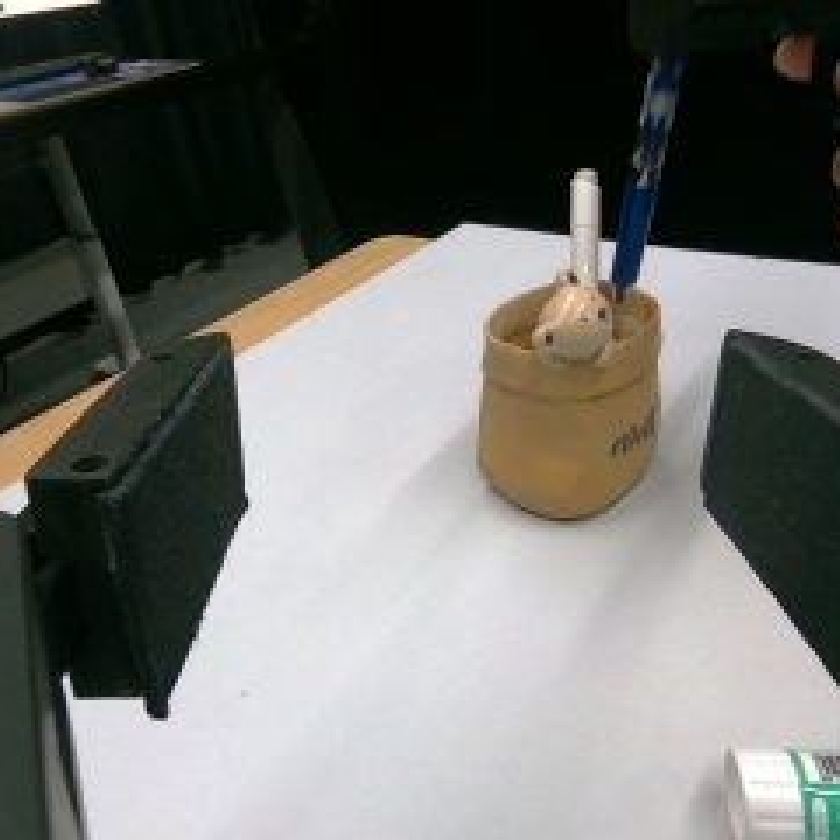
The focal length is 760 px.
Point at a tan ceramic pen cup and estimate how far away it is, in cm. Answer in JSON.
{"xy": [568, 421], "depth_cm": 30.1}
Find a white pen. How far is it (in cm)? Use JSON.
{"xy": [589, 197], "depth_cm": 33.7}
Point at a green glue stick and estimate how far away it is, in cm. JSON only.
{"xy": [806, 796], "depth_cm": 19.0}
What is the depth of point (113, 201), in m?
2.31
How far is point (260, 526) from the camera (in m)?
0.35
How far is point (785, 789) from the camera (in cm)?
19.2
